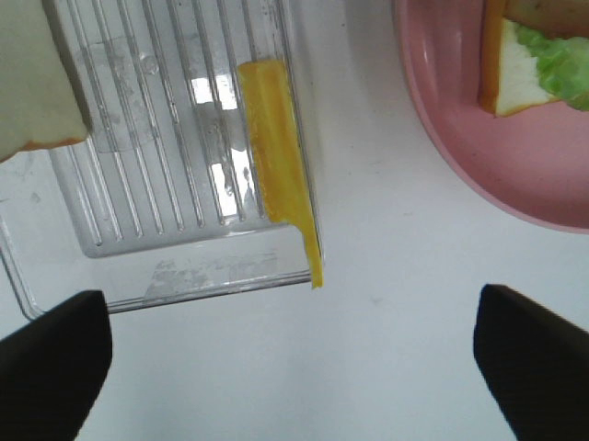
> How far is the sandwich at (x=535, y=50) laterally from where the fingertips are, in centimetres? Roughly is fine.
10 centimetres to the right
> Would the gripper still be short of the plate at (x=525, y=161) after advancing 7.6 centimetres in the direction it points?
yes
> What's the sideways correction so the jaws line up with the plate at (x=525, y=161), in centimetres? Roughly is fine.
12 centimetres to the right
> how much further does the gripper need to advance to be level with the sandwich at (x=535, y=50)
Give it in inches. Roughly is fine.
4 inches
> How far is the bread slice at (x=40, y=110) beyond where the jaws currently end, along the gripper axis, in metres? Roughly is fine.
0.09 metres
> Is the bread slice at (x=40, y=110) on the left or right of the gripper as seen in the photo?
left
